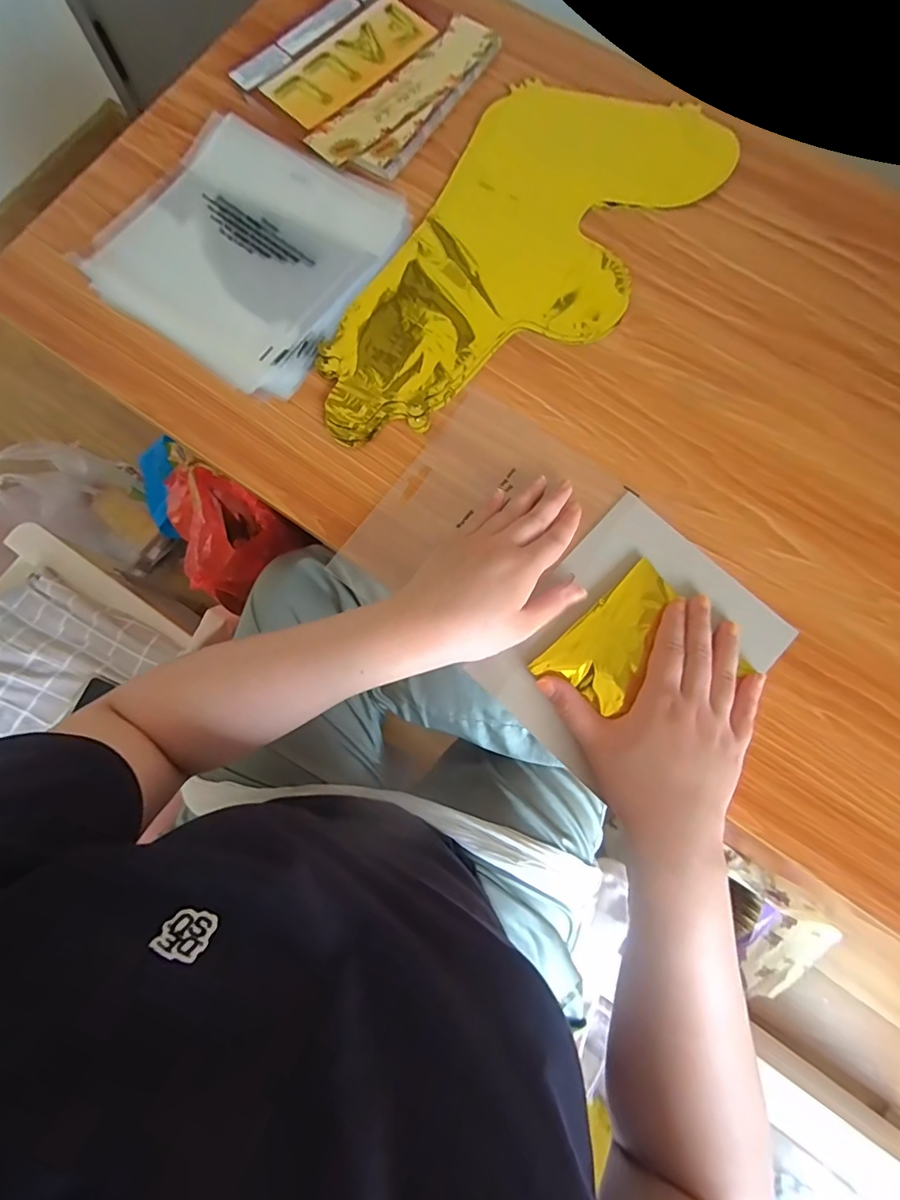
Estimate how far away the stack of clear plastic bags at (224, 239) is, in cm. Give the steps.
Edges: (315, 158), (180, 349)
True size ~ 20.3 cm
Apparent size = sqrt((315 - 180)**2 + (349 - 158)**2) = 234 px
Focal length ~ 500 px
Depth = focal length * true size / apparent size = 500 * 20.3 / 234 = 43.4 cm
